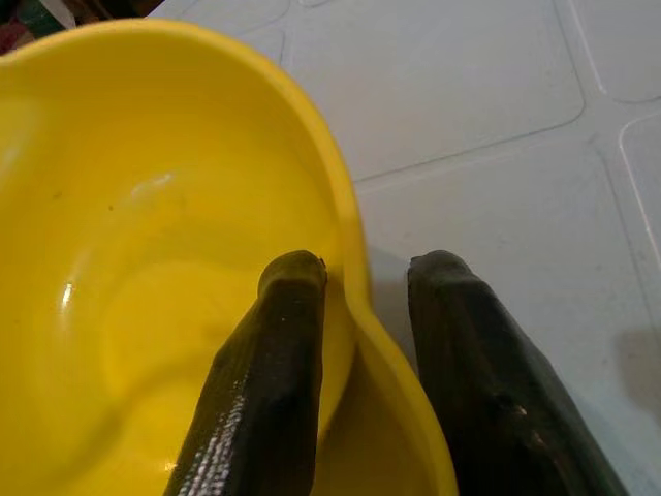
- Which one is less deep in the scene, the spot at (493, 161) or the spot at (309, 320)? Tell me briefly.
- Looks like the spot at (309, 320).
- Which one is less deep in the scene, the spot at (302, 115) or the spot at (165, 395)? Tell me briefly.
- Looks like the spot at (302, 115).
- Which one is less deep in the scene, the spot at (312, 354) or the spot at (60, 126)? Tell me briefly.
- Looks like the spot at (312, 354).
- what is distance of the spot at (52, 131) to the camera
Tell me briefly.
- Estimated at 0.130 meters.
